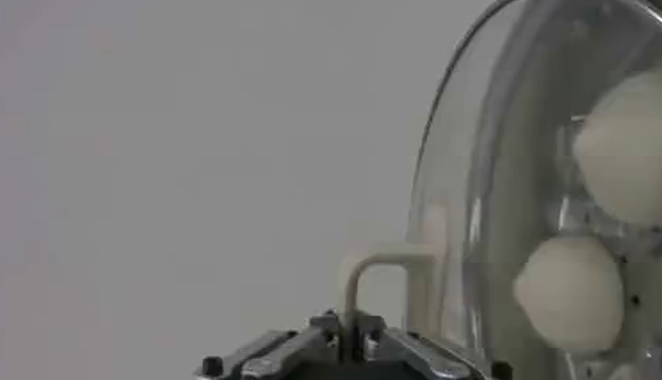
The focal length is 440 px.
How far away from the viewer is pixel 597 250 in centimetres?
26.9

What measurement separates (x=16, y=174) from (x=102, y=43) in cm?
19.0

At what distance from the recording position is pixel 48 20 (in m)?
0.522

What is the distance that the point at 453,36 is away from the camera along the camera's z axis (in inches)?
19.70

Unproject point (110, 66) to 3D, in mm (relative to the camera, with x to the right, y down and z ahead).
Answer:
(-259, -145, 520)

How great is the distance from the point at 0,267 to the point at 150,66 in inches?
12.45

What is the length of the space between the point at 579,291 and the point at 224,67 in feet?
1.378

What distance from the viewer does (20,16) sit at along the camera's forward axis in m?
0.523

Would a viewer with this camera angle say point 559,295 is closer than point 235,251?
Yes

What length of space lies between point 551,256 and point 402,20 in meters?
0.325

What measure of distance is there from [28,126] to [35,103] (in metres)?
0.028

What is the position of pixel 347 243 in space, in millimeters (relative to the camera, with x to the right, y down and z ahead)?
(19, 63, 513)

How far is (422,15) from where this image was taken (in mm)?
498

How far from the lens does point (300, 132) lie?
503mm

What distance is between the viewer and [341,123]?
50.2 centimetres

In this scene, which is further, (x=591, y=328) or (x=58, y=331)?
(x=58, y=331)

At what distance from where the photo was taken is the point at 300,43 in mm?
497

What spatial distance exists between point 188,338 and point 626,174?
1.588 feet

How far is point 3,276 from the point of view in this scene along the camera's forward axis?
539 millimetres

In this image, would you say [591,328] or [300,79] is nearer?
[591,328]

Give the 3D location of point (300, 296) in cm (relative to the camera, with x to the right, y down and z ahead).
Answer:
(-3.5, 12.7, 51.4)
